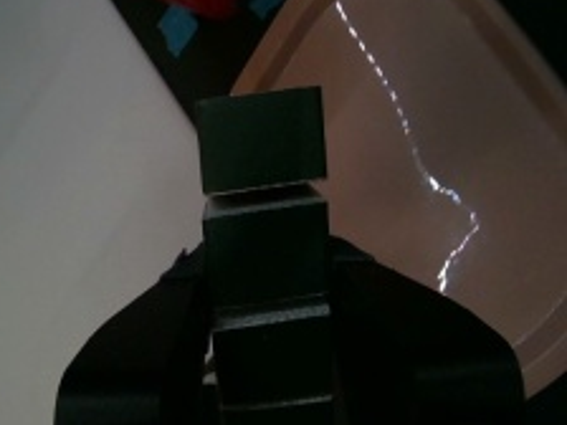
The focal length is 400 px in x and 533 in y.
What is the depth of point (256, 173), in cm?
12.0
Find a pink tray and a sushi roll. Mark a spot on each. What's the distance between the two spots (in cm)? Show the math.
Pink tray: at (423, 67), depth: about 24.4 cm
Sushi roll: at (261, 153), depth: about 11.9 cm
Difference in the image plane: about 11.9 cm
Depth difference = 24.4 - 11.9 = 12.5 cm
Straight-line distance = sqrt(difference in the image plane^2 + depth difference^2) = sqrt(11.9^2 + 12.5^2) = 17.3 cm
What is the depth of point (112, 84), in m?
0.303
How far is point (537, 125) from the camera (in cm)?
22.8
